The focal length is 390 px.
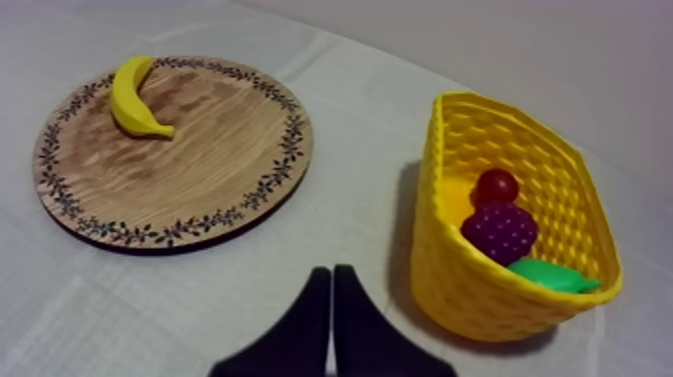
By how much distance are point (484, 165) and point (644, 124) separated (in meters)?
0.40

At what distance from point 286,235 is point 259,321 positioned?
8.3 centimetres

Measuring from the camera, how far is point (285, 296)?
28.6 centimetres

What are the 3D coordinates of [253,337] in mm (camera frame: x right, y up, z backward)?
(-66, -104, -255)

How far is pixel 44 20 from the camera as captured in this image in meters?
0.50

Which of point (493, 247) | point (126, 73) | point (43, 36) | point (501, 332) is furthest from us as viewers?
point (43, 36)

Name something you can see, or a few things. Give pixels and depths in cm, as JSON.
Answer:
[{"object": "banana", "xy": [133, 97], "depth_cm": 36.3}]

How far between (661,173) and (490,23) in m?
0.43

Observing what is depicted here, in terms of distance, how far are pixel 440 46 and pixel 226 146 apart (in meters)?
0.40

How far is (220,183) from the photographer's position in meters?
0.34

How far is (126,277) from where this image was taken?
0.26 metres

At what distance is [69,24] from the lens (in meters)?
0.50

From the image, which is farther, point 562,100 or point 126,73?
point 562,100

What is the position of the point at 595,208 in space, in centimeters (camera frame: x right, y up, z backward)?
(23.6, -1.7, -31.6)

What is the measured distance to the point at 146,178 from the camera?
0.33m

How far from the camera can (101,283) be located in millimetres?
249

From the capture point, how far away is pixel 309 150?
388 millimetres

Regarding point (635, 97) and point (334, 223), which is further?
point (635, 97)
